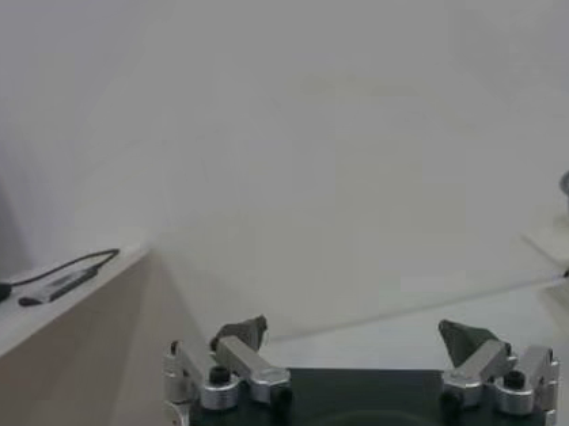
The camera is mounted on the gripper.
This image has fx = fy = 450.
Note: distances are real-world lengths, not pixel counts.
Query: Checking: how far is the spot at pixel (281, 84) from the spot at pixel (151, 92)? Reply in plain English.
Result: Looks like 19.2 centimeters.
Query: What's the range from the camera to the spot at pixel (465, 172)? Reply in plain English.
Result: Its depth is about 63.2 centimeters.
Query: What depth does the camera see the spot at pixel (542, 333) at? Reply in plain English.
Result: 52.3 centimeters.
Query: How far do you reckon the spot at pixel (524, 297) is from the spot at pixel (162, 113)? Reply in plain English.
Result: That's roughly 59.7 centimeters.
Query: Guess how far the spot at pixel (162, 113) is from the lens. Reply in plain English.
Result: Maybe 68.1 centimeters.
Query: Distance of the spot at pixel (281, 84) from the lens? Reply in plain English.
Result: Around 64.6 centimeters.
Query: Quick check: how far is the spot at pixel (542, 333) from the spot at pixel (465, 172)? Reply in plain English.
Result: They're about 24.3 centimeters apart.
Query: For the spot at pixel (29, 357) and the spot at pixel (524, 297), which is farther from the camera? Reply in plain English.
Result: The spot at pixel (29, 357).
